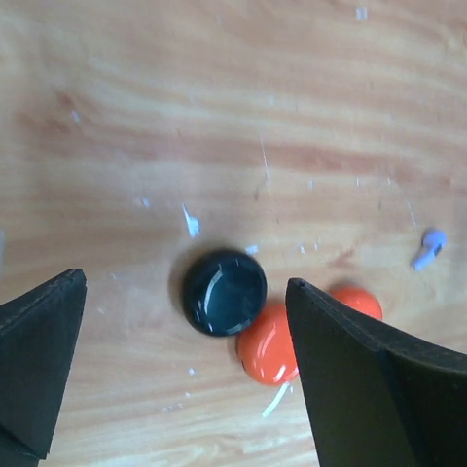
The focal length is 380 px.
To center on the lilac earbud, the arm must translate right.
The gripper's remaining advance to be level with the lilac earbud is 9.8 cm.
